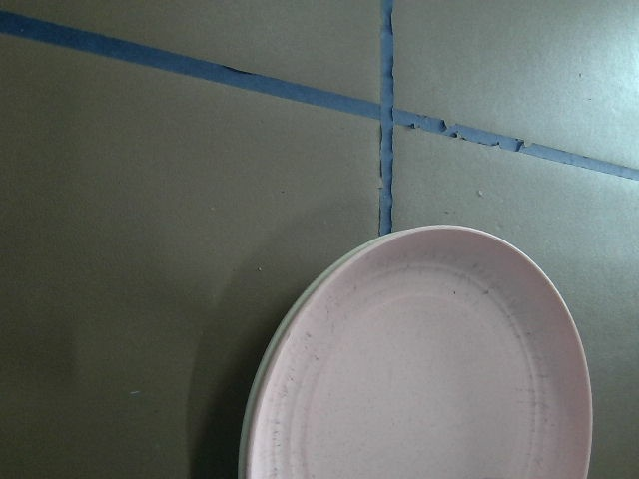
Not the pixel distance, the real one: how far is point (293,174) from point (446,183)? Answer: 11.1 cm
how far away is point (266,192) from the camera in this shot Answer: 24.6 cm
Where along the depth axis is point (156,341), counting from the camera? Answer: 21.5 cm
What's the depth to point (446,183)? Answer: 30.6 cm
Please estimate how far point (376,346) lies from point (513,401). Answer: 11.1 cm
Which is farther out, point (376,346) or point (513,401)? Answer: point (513,401)
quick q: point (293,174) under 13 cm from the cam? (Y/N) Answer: N
